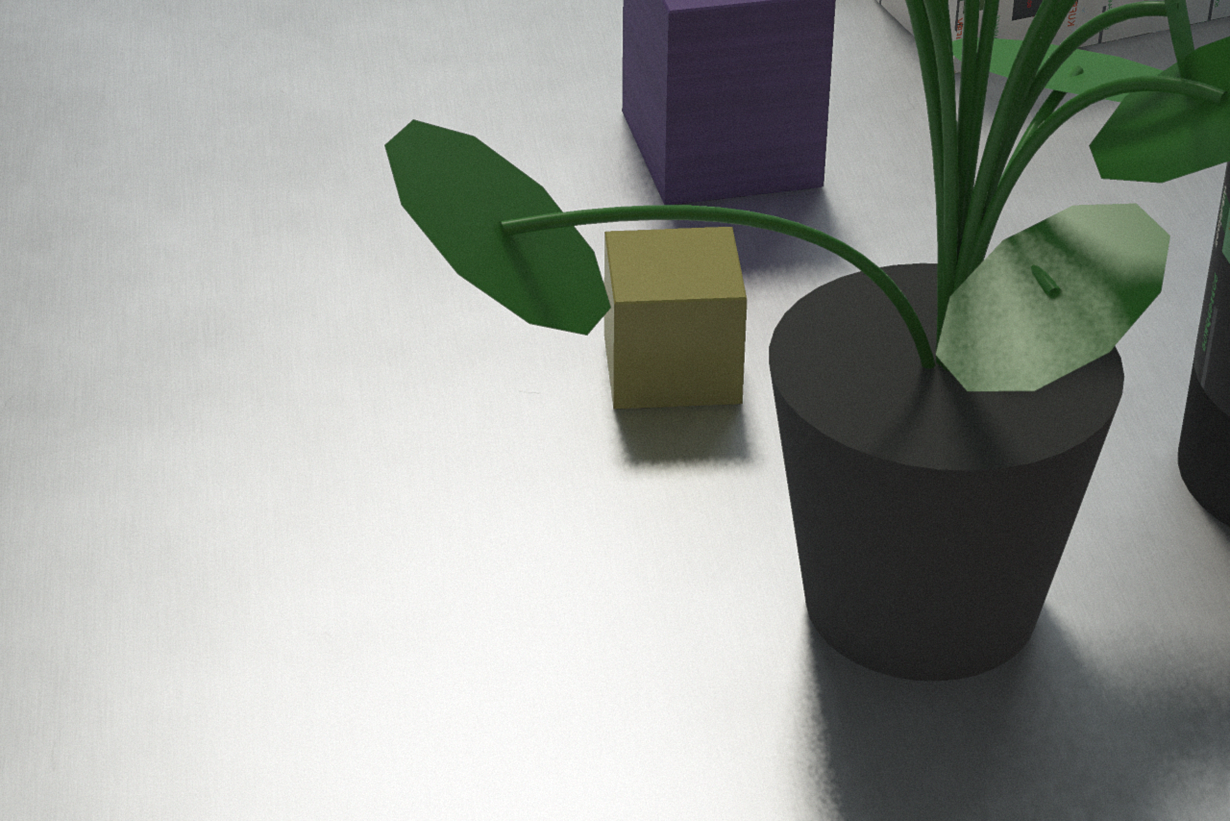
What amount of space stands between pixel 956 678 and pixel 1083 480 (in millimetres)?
77

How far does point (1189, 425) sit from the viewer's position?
85.2 cm

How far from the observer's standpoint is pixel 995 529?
0.735 m

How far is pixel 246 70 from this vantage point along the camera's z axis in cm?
107.6

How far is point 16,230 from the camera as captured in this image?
0.978 metres

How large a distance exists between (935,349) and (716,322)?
0.414 feet

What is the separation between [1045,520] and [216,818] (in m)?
0.250

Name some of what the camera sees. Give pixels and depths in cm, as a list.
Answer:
- cube [675,317]: 86.9 cm

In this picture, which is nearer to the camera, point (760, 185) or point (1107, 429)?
point (1107, 429)

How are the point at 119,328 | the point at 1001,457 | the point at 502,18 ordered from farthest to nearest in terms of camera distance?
1. the point at 502,18
2. the point at 119,328
3. the point at 1001,457

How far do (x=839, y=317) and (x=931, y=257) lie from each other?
20.3cm

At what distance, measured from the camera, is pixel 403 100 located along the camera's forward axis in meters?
1.058

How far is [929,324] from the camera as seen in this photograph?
30.36 inches

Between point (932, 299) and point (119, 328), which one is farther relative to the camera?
point (119, 328)

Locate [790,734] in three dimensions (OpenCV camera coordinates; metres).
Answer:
(0.051, 0.095, 0.764)

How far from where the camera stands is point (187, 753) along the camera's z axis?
75.6cm

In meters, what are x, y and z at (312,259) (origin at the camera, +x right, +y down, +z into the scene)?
(-0.112, -0.056, 0.964)

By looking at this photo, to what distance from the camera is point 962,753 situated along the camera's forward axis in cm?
75.9
